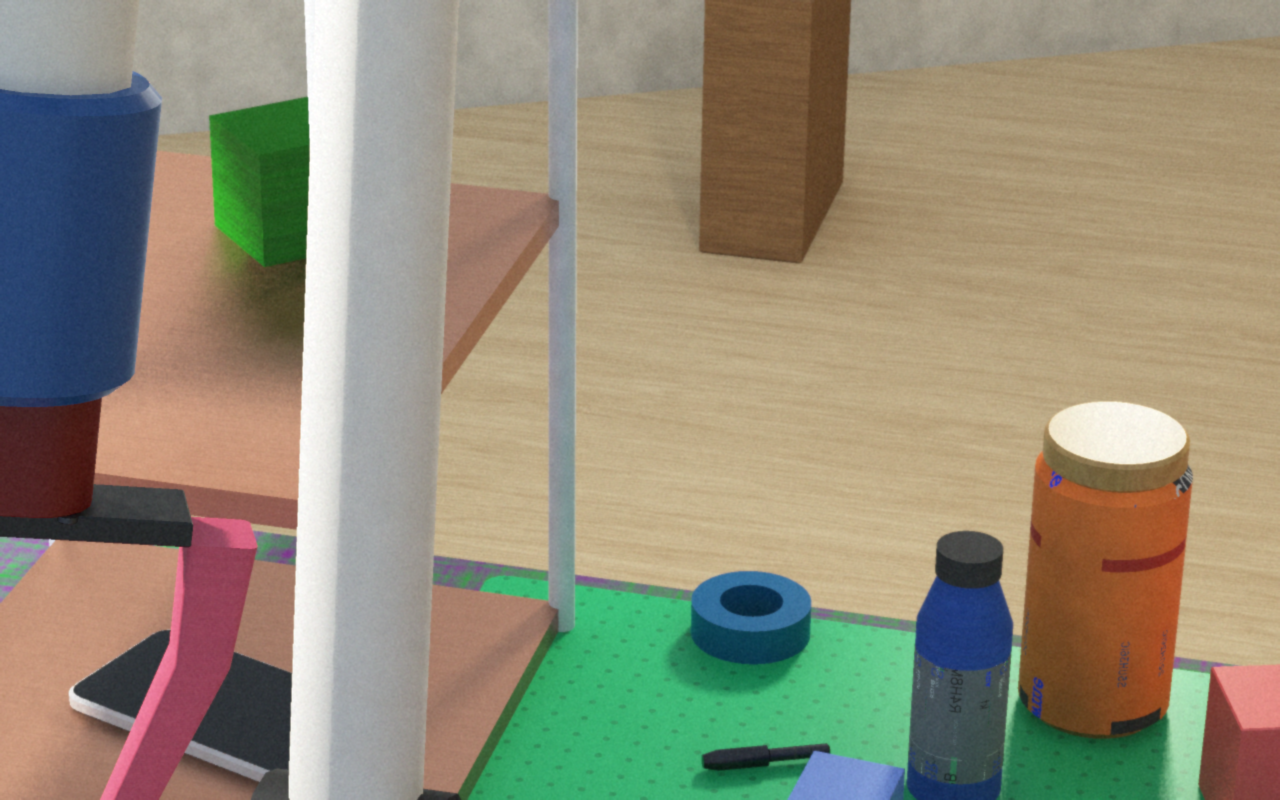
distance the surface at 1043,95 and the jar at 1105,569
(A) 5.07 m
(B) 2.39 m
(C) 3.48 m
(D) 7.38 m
(C) 3.48 m
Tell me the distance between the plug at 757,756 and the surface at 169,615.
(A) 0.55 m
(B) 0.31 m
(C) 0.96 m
(B) 0.31 m
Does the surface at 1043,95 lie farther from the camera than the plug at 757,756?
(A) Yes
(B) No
(A) Yes
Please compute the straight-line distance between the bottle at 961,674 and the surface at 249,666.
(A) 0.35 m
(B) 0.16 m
(A) 0.35 m
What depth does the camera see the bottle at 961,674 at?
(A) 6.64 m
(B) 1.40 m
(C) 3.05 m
(B) 1.40 m
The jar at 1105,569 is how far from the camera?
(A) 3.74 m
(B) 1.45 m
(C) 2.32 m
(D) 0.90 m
(B) 1.45 m
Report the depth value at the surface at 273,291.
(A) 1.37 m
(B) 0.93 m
(A) 1.37 m
